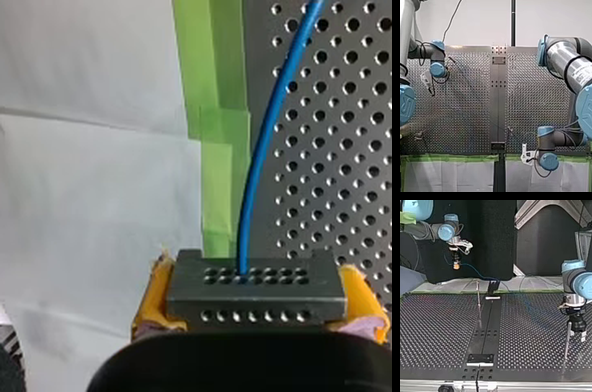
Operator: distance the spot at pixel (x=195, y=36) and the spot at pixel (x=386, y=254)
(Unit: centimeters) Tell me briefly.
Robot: About 21.8 cm.
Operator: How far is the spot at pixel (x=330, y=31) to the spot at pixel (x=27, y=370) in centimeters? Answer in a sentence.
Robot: That's roughly 56.8 cm.
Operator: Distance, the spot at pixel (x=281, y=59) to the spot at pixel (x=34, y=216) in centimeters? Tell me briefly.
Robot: About 30.1 cm, straight-line.
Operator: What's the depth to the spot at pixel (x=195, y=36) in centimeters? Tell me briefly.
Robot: 35.6 cm, roughly.
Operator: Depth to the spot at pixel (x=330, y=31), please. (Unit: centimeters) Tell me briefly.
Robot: 31.9 cm or so.
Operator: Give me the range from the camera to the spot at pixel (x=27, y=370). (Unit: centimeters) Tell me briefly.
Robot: Roughly 66.2 cm.
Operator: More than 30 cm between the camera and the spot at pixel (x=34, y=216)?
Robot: Yes.
